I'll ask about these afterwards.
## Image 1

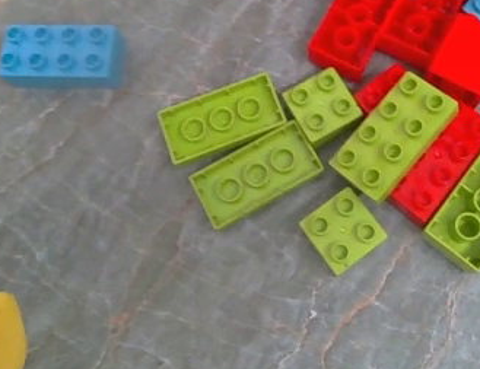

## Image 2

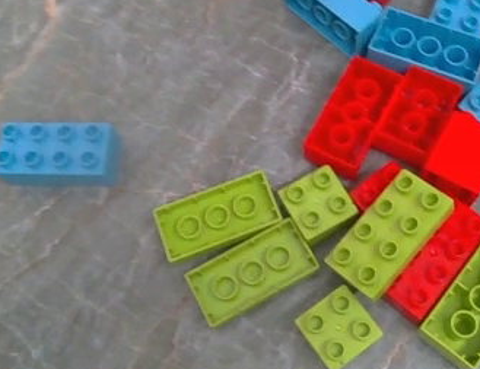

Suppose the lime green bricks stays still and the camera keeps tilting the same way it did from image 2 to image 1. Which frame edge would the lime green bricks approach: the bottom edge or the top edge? the top edge
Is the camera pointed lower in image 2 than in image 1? no
